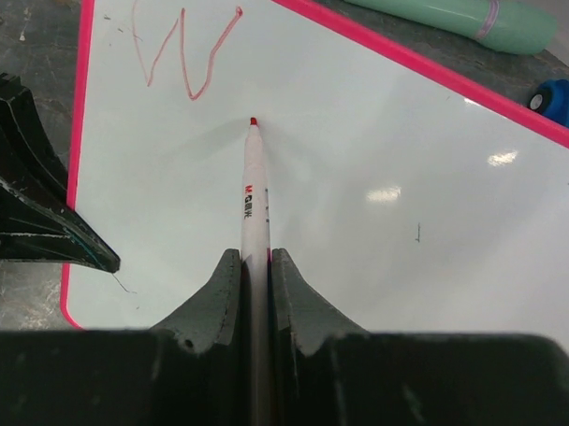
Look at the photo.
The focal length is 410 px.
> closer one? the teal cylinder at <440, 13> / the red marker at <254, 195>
The red marker.
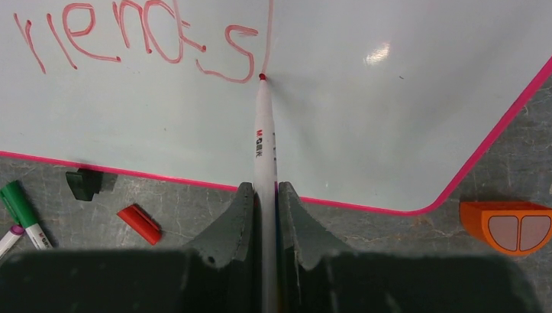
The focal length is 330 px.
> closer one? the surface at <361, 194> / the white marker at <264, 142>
The white marker at <264, 142>.
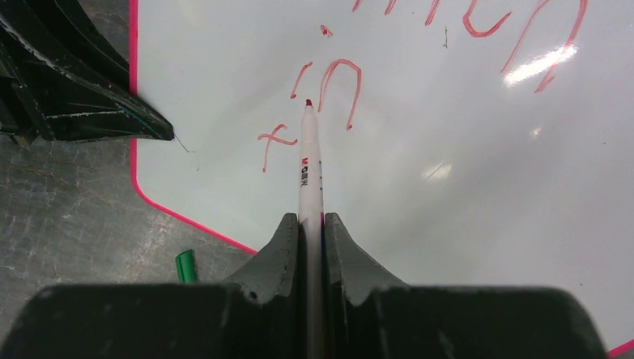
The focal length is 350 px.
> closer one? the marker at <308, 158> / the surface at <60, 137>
The marker at <308, 158>.
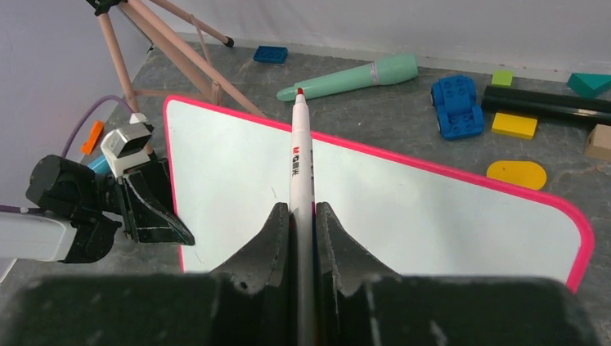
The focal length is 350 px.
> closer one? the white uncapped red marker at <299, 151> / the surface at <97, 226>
The white uncapped red marker at <299, 151>.
